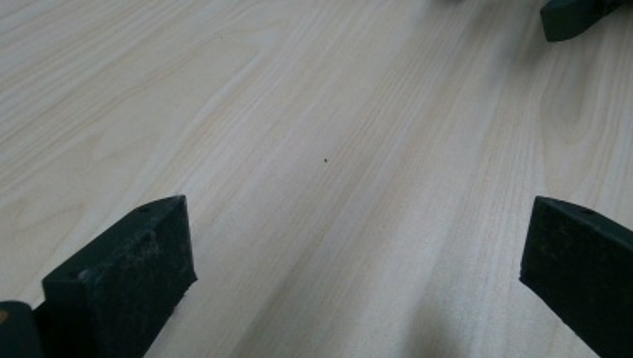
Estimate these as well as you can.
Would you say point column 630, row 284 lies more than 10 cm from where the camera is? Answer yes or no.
no
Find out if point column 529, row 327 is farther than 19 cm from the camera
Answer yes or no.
no
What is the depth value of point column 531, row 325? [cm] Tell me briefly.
Depth: 12.0 cm.
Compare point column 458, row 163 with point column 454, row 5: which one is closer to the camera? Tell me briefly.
Should be point column 458, row 163.
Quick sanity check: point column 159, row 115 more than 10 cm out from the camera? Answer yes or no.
yes
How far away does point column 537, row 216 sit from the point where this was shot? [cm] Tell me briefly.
8.7 cm.
